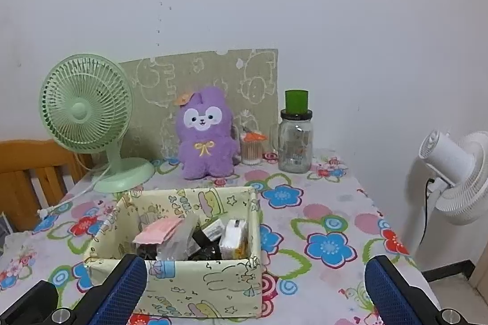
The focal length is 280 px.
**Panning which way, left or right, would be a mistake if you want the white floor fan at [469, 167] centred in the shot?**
left

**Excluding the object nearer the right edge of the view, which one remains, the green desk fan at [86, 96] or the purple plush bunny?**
the green desk fan

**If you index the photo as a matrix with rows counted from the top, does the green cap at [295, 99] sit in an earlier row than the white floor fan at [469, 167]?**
yes

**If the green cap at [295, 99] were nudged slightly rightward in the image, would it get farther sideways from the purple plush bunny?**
yes

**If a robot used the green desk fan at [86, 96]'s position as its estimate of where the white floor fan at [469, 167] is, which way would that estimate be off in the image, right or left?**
left

